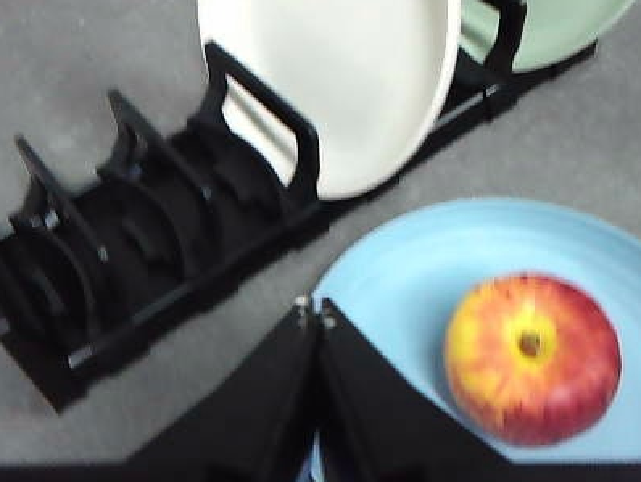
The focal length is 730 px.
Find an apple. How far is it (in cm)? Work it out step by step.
Location: (530, 350)
Edges: (445, 359), (619, 359)
Size in the image = 619 − 445 = 174 px
Actual size ≈ 7.0 cm
Distance = focal length × actual size / size in the image = 730 × 7.0 / 174 = 29.4 cm
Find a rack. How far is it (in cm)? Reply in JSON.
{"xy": [50, 290], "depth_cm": 38.6}
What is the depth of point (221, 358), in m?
0.37
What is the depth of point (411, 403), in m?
0.09
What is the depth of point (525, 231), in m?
0.40
